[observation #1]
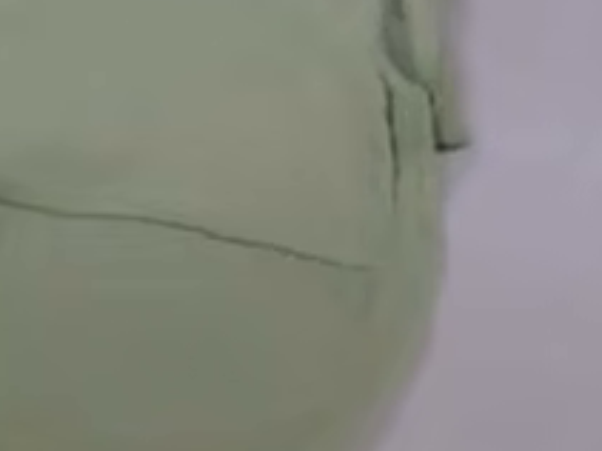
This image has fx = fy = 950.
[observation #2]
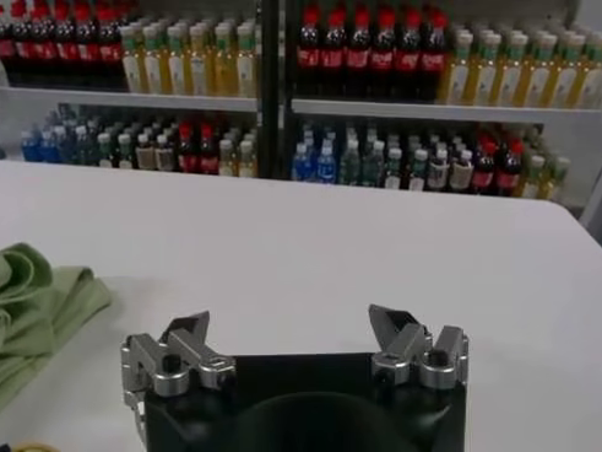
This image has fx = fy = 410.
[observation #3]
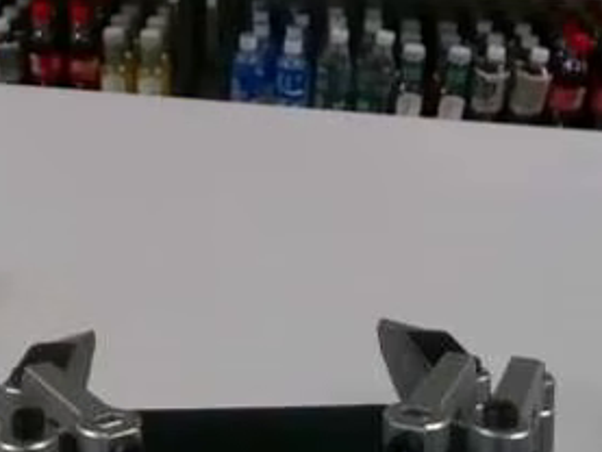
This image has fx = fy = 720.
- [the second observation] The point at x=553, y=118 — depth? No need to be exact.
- 1185 mm
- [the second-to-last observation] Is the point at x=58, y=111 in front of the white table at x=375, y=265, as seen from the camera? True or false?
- false
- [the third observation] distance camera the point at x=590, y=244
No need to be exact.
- 464 mm
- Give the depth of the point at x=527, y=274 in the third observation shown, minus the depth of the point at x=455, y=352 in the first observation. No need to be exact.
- 86 mm
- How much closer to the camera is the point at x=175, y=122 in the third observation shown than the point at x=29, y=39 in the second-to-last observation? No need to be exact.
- 680 mm
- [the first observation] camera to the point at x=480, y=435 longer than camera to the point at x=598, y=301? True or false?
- false
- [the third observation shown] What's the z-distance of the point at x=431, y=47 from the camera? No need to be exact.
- 1395 mm
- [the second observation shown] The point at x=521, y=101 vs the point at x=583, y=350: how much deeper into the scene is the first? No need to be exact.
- 855 mm
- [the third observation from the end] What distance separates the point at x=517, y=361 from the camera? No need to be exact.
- 354 mm
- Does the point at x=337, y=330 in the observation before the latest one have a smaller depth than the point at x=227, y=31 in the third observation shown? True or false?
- true
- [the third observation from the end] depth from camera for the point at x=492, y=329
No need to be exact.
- 363 mm
